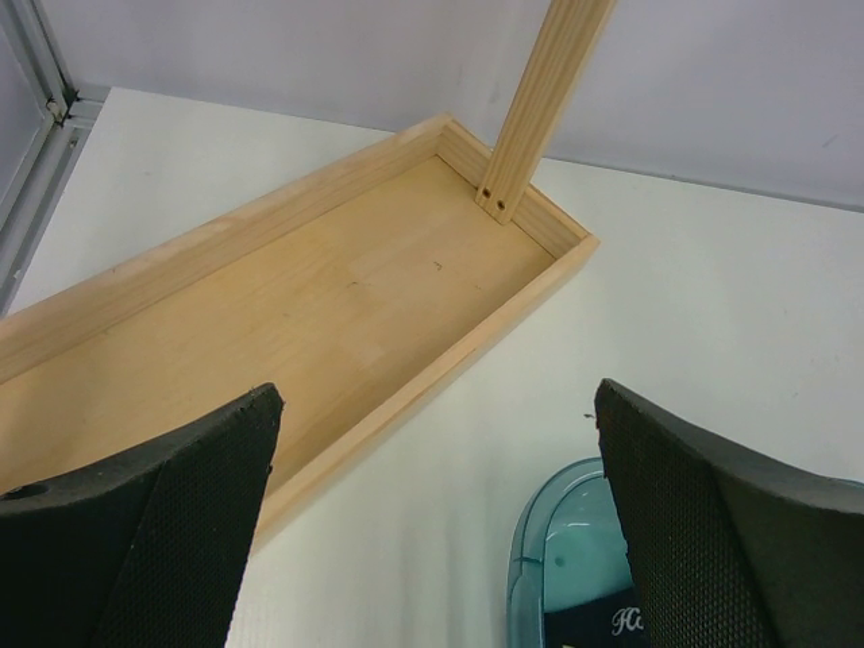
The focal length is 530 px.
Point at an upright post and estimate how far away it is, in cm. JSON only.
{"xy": [547, 95], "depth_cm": 47.1}
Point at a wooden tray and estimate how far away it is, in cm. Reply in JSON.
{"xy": [338, 309], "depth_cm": 49.2}
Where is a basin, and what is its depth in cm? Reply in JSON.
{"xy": [567, 540], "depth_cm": 43.3}
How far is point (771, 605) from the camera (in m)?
0.07
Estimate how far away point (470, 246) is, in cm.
57.2
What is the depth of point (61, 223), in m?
0.48
